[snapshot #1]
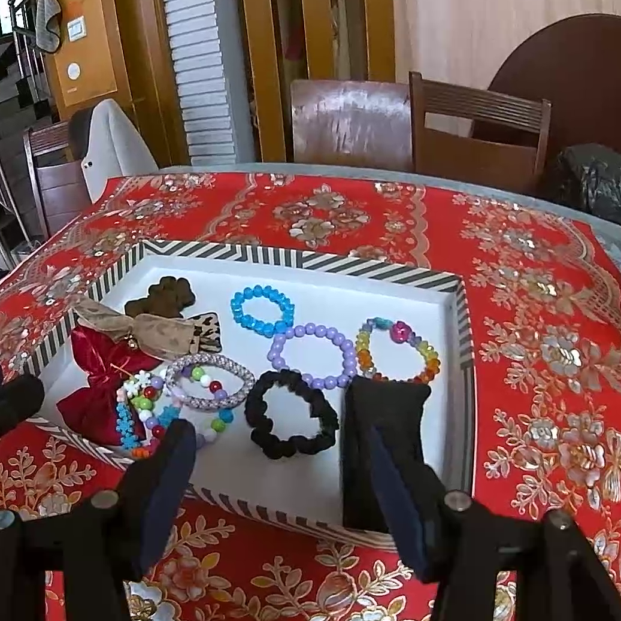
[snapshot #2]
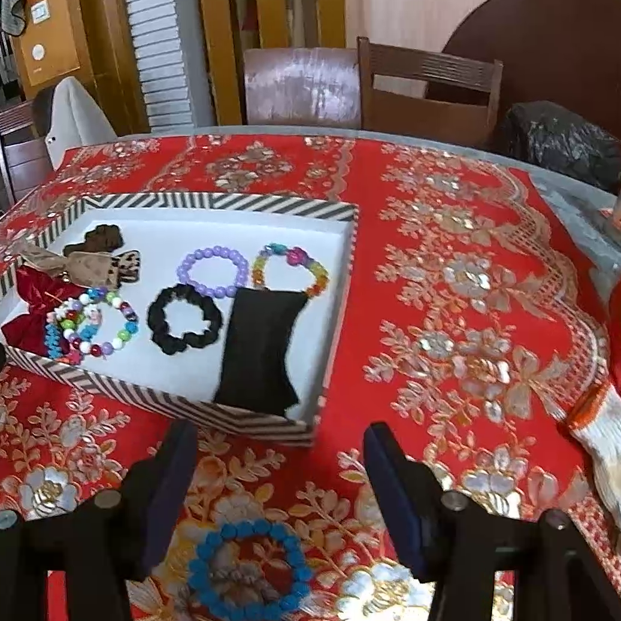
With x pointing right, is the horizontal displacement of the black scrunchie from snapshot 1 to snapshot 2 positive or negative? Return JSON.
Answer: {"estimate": "negative"}
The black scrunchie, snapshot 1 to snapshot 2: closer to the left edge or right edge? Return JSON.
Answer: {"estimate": "left edge"}
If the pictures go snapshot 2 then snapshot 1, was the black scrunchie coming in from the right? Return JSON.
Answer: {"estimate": "no"}
